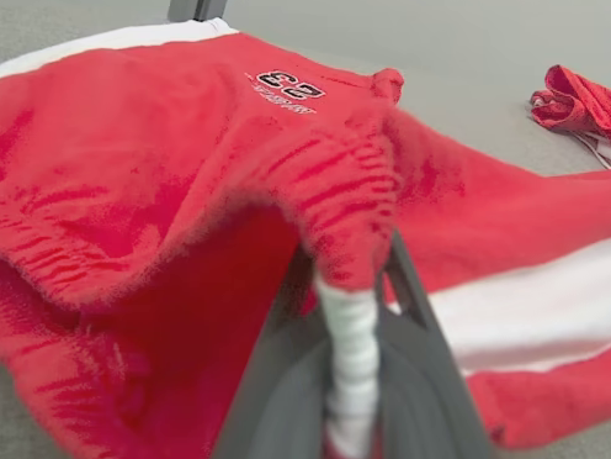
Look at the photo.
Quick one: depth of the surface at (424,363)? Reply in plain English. 74 millimetres.
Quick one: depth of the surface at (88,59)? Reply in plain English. 279 millimetres.
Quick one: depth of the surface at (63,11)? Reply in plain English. 370 millimetres.
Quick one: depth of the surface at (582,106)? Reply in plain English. 481 millimetres.
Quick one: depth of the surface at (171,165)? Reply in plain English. 237 millimetres.
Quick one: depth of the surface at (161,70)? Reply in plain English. 292 millimetres.
